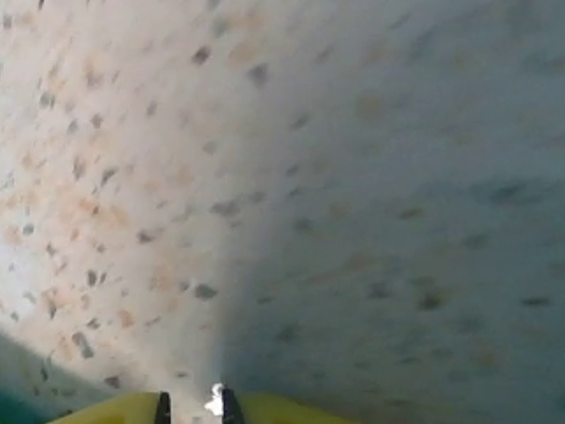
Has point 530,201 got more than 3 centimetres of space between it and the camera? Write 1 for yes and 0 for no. 1
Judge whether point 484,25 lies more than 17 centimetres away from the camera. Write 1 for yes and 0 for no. 0
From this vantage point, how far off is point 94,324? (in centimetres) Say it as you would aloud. eleven centimetres
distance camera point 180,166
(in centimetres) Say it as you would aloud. nine centimetres
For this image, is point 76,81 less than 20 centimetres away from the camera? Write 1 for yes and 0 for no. 1
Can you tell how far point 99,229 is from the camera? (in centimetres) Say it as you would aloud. ten centimetres
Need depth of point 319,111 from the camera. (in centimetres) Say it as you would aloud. eight centimetres
